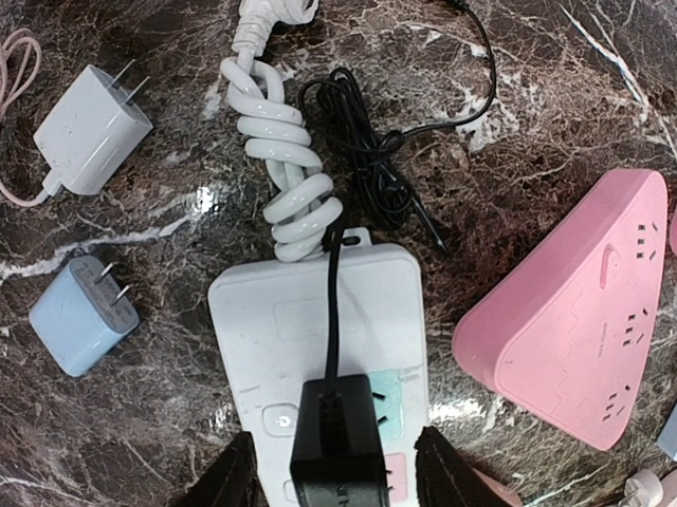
### which of the spot at pixel (x=252, y=313) and the spot at pixel (x=96, y=219) does the camera see from farther away
spot at pixel (x=96, y=219)

### Is the spot at pixel (x=129, y=72) at a shallower depth than the spot at pixel (x=532, y=375)?
No.

### So how far is the spot at pixel (x=532, y=375) from the spot at pixel (x=404, y=69) in cm?
13.6

### What's the range from the camera to the spot at pixel (x=526, y=191) in cm?
15.2

### Depth comparison between the spot at pixel (x=404, y=69) and the spot at pixel (x=471, y=475): which is farther?
spot at pixel (x=404, y=69)

### I want to know how far the spot at pixel (x=96, y=219) is from the spot at pixel (x=526, y=191). Measure in cm.
20.6

